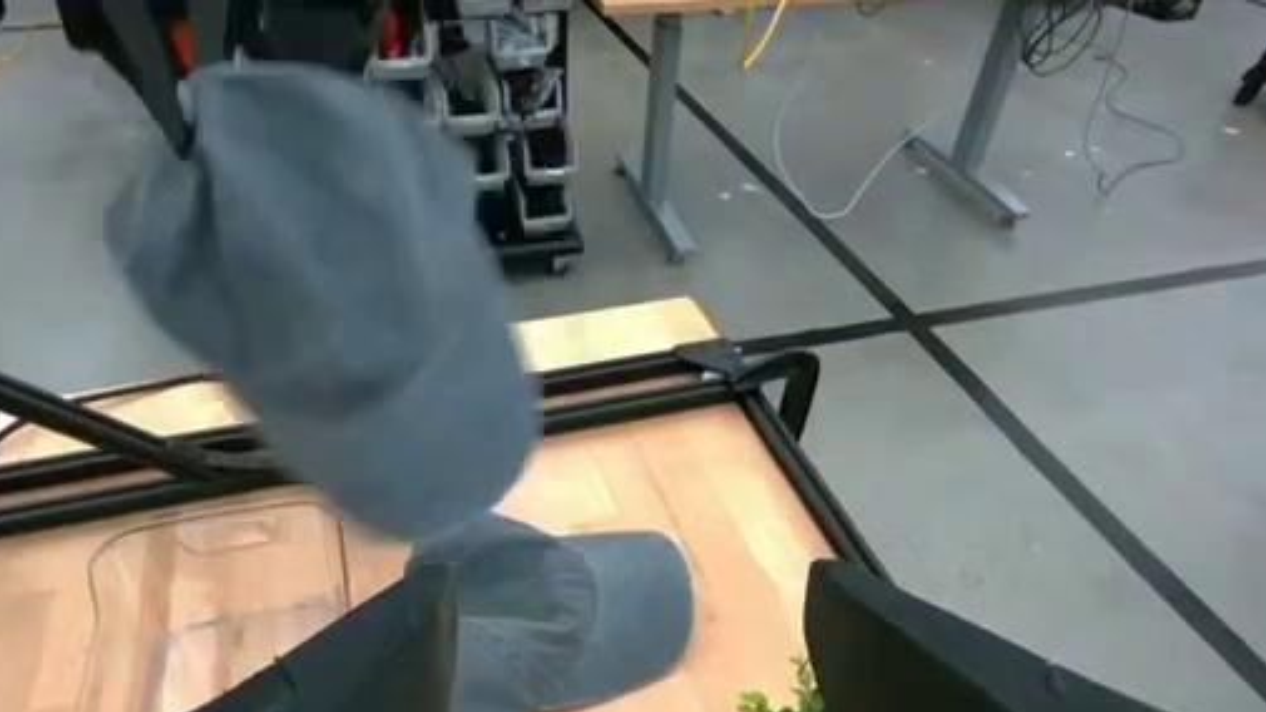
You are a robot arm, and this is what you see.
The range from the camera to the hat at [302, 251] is 32 centimetres.
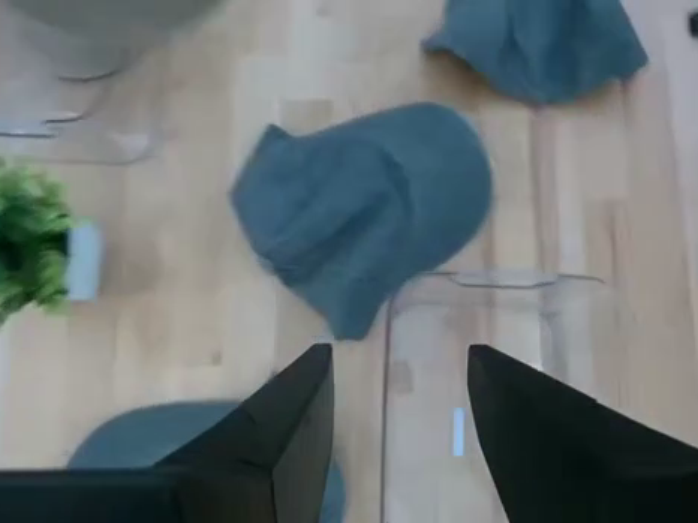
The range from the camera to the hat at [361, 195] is 39 centimetres.
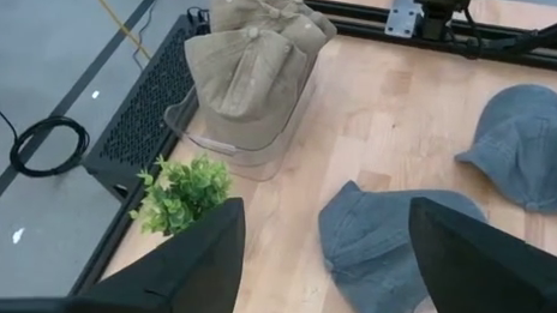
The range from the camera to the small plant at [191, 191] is 44 centimetres.
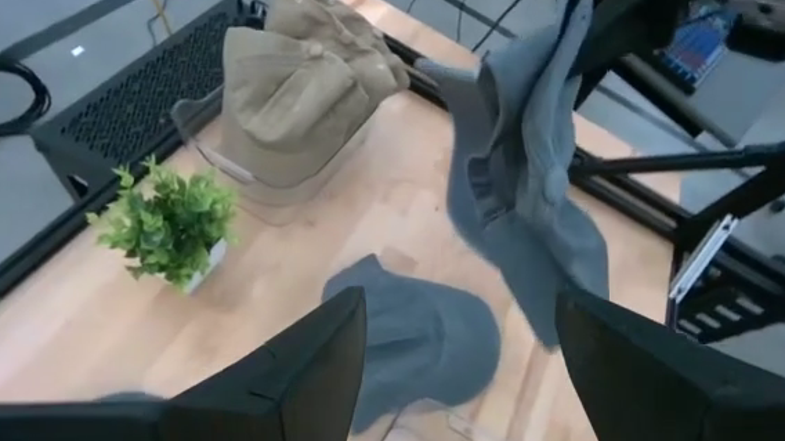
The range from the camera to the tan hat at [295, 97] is 51 centimetres.
